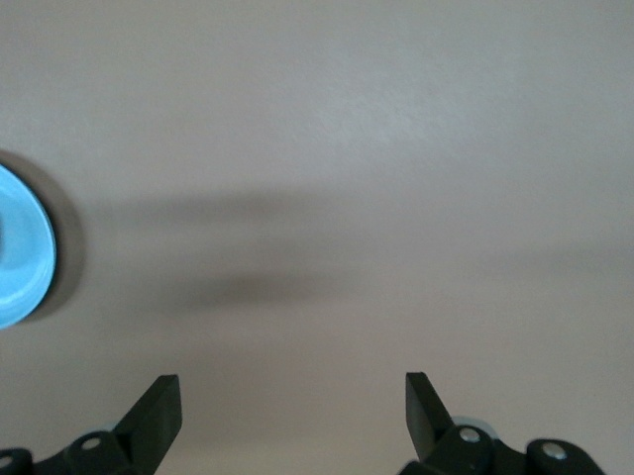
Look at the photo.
| the blue plate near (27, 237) vertical displacement from TCP boresight, wrist camera | up 0.032 m |
| sideways offset of the blue plate from fingertips | left 0.304 m |
| the blue plate forward distance from tips along the gripper's axis | 0.257 m |
